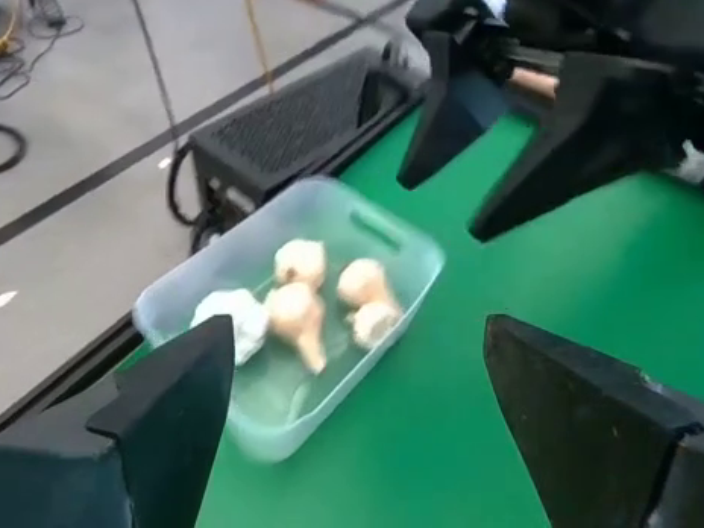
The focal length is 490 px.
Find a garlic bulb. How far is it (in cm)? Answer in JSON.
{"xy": [296, 305], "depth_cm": 38.0}
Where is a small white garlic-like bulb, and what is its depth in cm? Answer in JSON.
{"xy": [377, 316], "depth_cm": 39.3}
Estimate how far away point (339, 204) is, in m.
0.423
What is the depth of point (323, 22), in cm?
280.4
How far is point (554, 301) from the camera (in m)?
0.455
